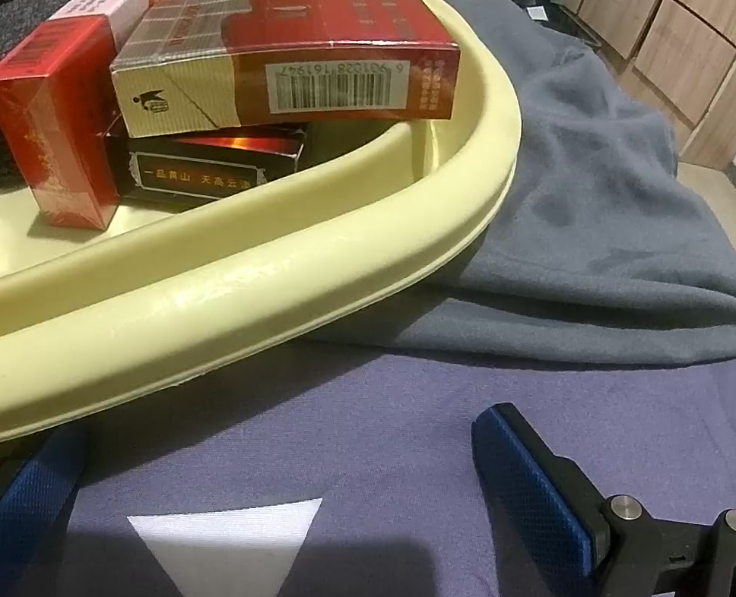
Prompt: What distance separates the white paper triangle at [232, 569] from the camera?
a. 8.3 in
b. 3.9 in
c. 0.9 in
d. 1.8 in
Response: b

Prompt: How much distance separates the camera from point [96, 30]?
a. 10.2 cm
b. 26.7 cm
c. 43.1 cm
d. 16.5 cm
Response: a

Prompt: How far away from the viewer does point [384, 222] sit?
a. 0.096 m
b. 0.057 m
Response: a

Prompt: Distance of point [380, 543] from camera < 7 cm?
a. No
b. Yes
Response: a

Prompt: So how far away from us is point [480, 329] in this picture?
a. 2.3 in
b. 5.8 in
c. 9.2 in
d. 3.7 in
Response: b

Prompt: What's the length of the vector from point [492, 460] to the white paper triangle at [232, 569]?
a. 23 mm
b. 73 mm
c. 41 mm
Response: b

